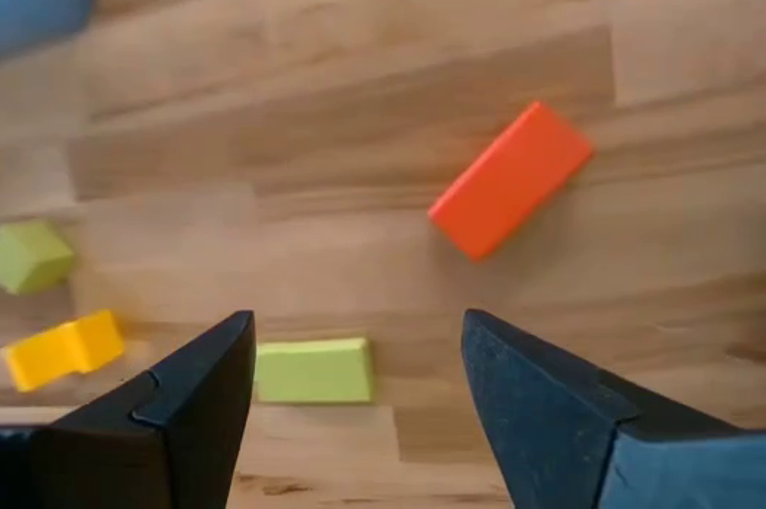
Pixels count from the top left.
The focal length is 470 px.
the yellow block at pixel (74, 348) breadth ... 3.1 cm
width (the red bar block at pixel (532, 159)) ... 3.1 cm
the yellow block at pixel (74, 348) long side ... 6.9 cm
deeper object, the red bar block at pixel (532, 159) vs the yellow block at pixel (74, 348) ... The yellow block
the red bar block at pixel (532, 159) longest dimension ... 6.2 cm
